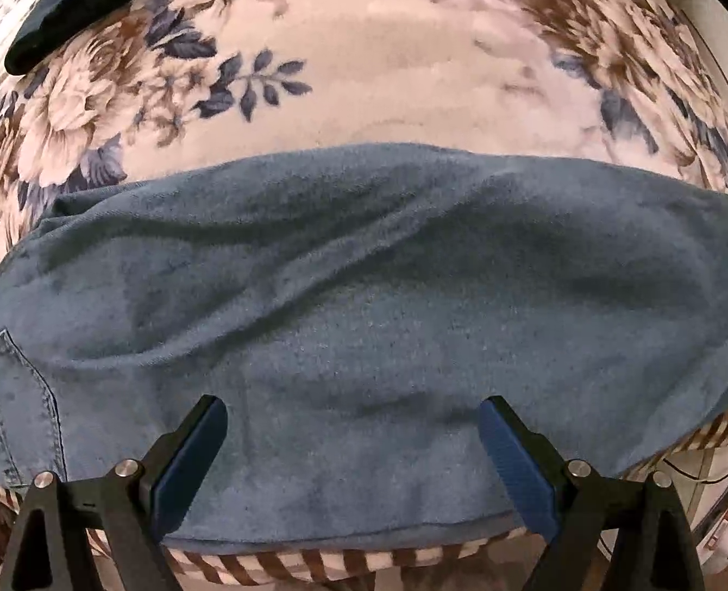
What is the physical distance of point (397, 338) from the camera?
15.5 cm

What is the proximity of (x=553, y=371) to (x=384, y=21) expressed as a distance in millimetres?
240

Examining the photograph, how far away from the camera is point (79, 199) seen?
156 millimetres

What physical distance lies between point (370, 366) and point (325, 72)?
172 millimetres

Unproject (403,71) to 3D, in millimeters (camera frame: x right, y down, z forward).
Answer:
(26, -137, 170)

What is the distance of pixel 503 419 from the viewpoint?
0.313 feet

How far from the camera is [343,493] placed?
0.149 m

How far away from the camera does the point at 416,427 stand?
155 millimetres

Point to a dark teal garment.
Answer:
(77,6)

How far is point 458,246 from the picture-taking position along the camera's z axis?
0.158m

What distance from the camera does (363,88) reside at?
17.1 cm

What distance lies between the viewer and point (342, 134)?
170mm

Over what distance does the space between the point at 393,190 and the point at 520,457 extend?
0.411 ft

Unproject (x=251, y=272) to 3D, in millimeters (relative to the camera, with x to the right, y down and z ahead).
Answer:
(-55, -11, 157)

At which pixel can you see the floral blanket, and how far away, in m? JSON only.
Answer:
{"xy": [376, 44], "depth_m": 0.169}

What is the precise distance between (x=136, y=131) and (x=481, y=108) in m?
0.224

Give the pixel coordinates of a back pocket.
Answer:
(12,397)
